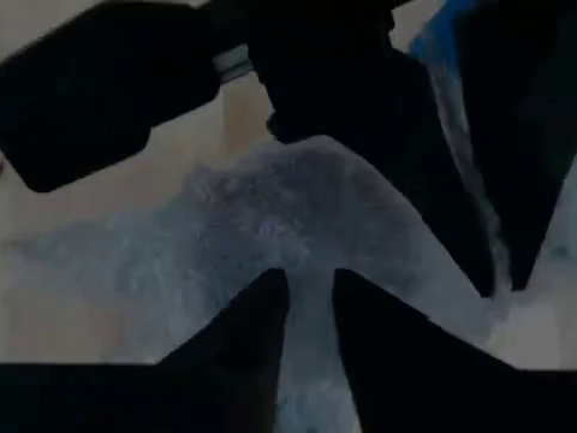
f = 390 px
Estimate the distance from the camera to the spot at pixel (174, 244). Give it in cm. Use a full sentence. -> Seen from the camera, the spot at pixel (174, 244) lies at a depth of 20.9 centimetres.
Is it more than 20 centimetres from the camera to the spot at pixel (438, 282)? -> yes
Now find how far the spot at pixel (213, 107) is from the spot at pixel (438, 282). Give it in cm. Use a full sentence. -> The real-world distance between the spot at pixel (438, 282) and the spot at pixel (213, 107) is approximately 17.4 centimetres.
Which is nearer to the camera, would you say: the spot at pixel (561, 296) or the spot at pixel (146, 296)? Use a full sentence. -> Looking at the spot at pixel (561, 296) and the spot at pixel (146, 296), the camera sits closer to the spot at pixel (146, 296).
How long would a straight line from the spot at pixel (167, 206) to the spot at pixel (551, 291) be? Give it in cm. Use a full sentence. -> Measured point to point, the spot at pixel (167, 206) and the spot at pixel (551, 291) are 24.4 centimetres apart.
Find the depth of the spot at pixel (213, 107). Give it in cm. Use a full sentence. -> In this image, the depth of the spot at pixel (213, 107) is roughly 23.6 centimetres.
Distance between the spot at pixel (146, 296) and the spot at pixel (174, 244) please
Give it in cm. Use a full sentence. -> The spot at pixel (146, 296) and the spot at pixel (174, 244) are 3.3 centimetres apart.
